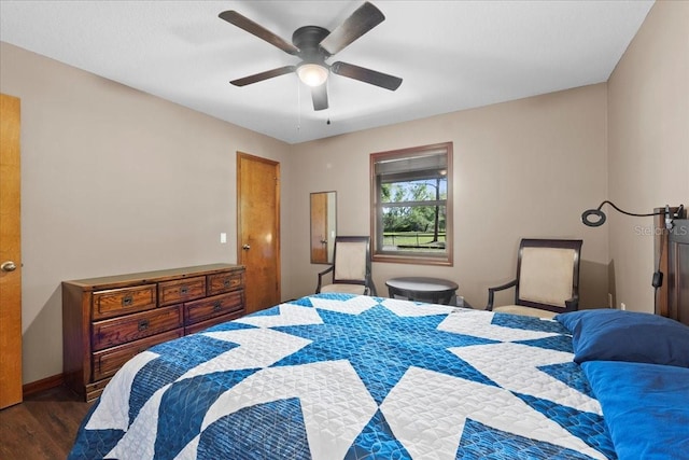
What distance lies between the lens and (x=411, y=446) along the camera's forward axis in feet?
2.46

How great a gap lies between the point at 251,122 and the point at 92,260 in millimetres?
2240

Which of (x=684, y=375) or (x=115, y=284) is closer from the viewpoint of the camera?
(x=684, y=375)

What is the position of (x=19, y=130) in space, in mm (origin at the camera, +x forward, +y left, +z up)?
(2223, 2336, 713)

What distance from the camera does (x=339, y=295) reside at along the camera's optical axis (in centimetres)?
237

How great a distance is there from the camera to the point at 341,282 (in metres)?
3.96

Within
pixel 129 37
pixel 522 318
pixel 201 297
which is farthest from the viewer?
pixel 201 297

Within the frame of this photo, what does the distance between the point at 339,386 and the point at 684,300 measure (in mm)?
1744

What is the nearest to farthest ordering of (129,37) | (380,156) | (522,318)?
(522,318) → (129,37) → (380,156)

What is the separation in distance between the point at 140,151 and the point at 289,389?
9.77ft

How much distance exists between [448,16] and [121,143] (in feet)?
9.59

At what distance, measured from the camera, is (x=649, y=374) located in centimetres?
90

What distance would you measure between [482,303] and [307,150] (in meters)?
3.17

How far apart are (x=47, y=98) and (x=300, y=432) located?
10.3 feet

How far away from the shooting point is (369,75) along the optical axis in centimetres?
220

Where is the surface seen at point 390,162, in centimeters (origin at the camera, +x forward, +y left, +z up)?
(405, -60, 89)

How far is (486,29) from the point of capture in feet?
6.89

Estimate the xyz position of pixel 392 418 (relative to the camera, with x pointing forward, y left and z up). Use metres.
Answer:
(0.86, -0.13, -0.53)

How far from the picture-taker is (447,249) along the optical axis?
3.65 meters

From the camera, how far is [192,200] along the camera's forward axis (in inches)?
136

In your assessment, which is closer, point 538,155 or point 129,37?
point 129,37

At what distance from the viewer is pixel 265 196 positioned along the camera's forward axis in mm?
4398

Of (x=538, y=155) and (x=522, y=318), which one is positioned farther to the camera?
(x=538, y=155)
